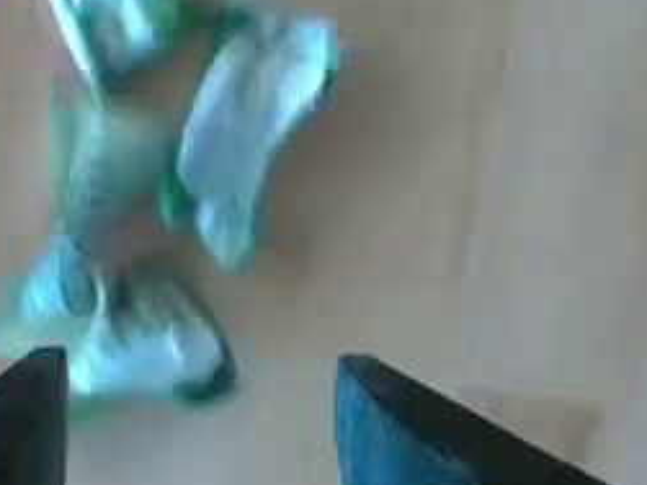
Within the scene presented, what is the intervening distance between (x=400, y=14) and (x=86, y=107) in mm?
67

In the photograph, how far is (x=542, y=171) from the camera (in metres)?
0.185

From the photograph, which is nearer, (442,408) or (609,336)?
(442,408)

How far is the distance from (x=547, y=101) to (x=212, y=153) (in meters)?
0.070

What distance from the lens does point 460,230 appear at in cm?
18.3

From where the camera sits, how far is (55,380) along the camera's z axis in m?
0.091

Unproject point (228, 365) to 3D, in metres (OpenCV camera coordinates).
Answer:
(-0.021, 0.026, 0.179)

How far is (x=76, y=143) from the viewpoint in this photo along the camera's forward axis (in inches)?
6.55

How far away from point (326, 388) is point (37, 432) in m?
0.109

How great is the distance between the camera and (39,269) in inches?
6.44

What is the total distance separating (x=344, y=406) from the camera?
0.351 ft

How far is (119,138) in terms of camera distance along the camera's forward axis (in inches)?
6.46

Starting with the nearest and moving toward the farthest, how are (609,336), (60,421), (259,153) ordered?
(60,421), (259,153), (609,336)

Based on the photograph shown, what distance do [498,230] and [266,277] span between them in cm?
4.9

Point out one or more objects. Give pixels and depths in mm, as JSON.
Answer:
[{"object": "wrappers", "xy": [145, 168], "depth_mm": 166}]

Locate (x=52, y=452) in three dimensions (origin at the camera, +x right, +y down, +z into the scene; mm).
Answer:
(-29, 23, 85)

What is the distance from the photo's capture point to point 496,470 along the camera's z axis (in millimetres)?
79

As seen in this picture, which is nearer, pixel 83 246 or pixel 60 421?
pixel 60 421
